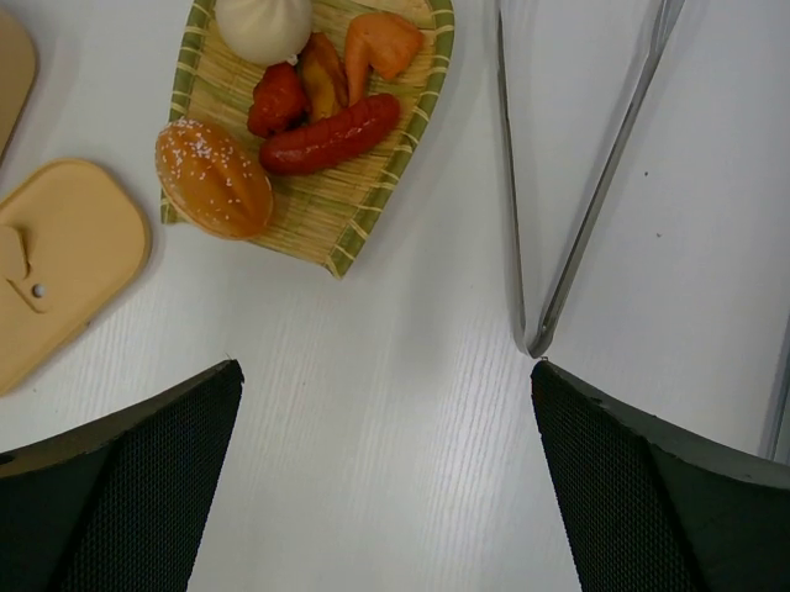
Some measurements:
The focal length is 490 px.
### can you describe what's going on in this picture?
a woven tray holding several food items, including a sausage and a sesame bun, sits near the top of the view. a pair of metal tongs lies to its right, and some tan, rounded pieces are at the left edge. two dark gripper fingers reach in from the bottom corners.

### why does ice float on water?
ice is less dense than liquid water because water expands when it freezes.

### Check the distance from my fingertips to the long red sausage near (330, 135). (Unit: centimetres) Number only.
19.6

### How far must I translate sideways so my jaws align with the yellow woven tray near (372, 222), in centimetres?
1.0 left

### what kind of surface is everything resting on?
a plain white tabletop

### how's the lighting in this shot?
it's fairly soft and even, with the corners of the picture a bit dimmer.

